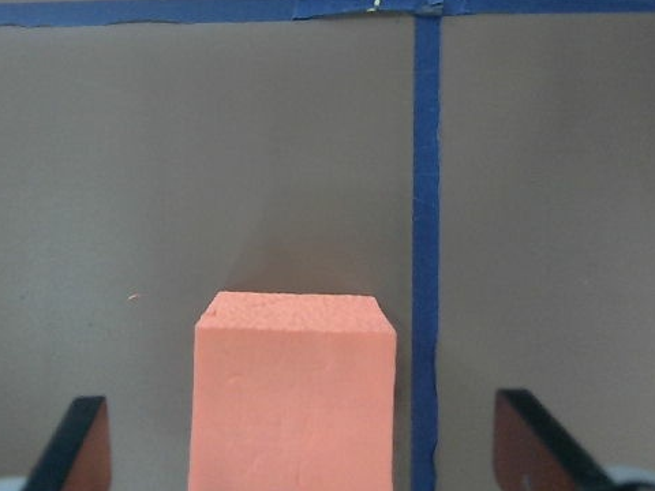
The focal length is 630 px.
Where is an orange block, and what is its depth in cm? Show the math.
Location: (294, 378)
Endpoints: (194, 397), (392, 401)
Size in pixels = √((392 - 194)² + (401 - 397)²) = 198 px
Actual size ≈ 5.7 cm
Distance from the camera = focal length · actual size / size in pixels = 630 · 5.7 / 198 = 18.1 cm
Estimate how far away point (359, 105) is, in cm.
23.9
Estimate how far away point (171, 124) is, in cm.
24.4
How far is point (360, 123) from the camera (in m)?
0.239
